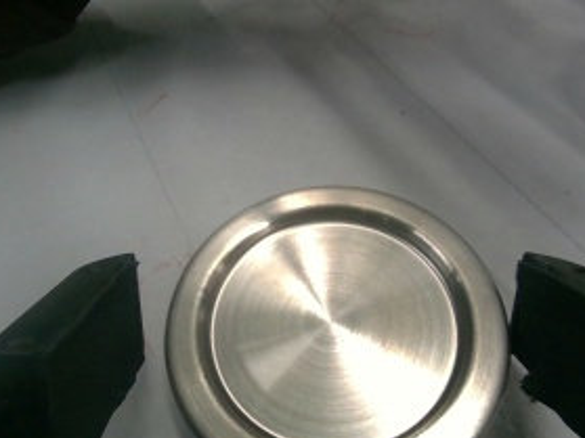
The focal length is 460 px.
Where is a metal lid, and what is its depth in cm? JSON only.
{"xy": [336, 348], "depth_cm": 9.4}
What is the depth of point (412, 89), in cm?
16.0
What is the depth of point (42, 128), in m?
0.168
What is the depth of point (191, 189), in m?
0.145
